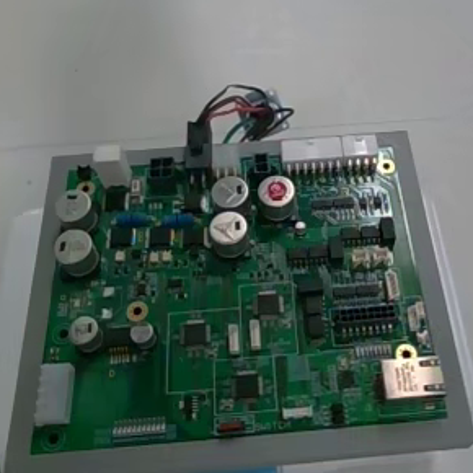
What's the distance from my viewpoint to the green circuit board?
A) 92mm B) 502mm C) 162mm D) 285mm
Answer: D
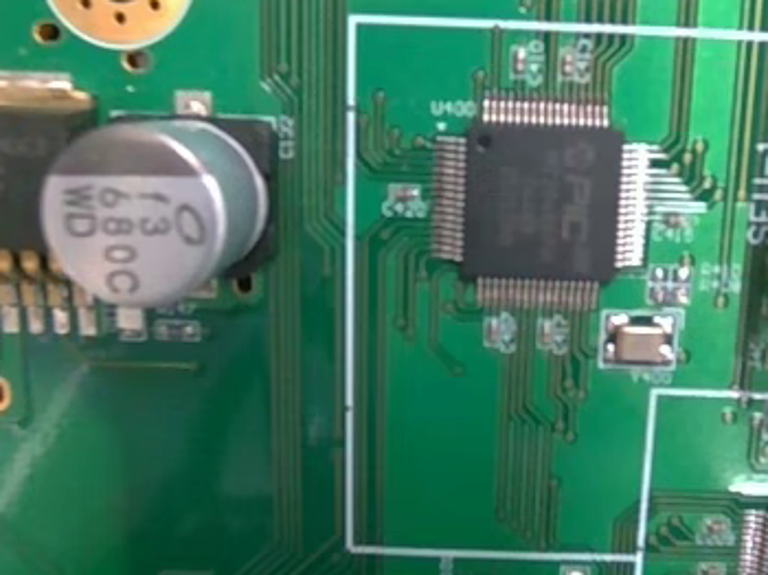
What's the distance from my viewpoint to the green circuit board?
A) 32mm B) 107mm C) 195mm D) 58mm
Answer: D
